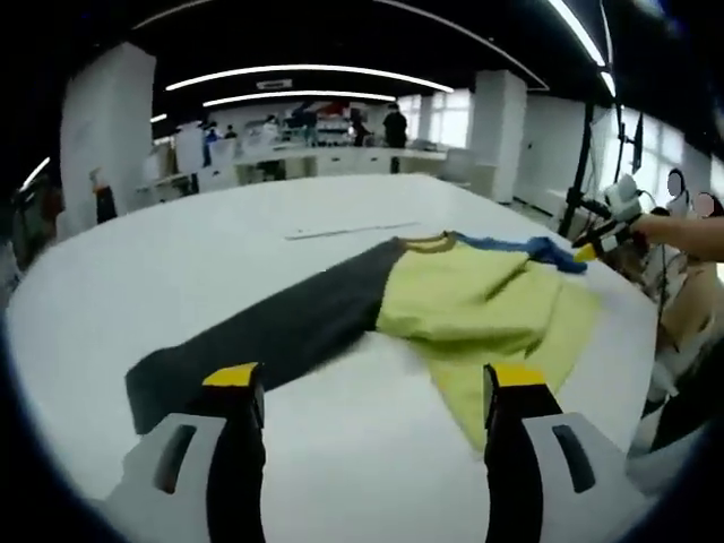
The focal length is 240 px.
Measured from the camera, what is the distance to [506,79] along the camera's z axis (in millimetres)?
2758

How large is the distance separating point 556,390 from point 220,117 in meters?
7.043

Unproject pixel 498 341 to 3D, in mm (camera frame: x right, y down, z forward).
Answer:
(132, 80, 218)

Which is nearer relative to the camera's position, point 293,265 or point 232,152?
point 293,265

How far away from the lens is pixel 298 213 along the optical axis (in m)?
0.555

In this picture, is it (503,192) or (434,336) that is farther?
(503,192)

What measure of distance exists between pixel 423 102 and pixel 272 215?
20.864 ft

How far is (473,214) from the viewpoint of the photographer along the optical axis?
635 mm

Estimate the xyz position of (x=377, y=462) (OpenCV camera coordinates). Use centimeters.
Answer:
(0.4, 14.2, 13.0)

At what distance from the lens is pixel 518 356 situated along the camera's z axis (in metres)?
0.211

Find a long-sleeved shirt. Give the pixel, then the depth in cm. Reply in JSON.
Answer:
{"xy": [475, 300], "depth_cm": 28.9}

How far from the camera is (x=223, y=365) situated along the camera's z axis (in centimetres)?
18.2

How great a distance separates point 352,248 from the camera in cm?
41.0

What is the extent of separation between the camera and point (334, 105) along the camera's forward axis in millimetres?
5023

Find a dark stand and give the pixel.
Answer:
(587, 160)

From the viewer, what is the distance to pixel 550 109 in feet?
9.714

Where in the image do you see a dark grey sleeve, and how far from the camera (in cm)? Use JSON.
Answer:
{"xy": [272, 333], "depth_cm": 22.7}

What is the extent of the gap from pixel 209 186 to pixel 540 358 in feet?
7.859

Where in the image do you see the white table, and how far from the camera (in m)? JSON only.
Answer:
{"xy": [170, 261], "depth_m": 0.334}

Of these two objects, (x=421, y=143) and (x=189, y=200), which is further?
(x=421, y=143)

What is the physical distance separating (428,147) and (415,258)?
4602 mm
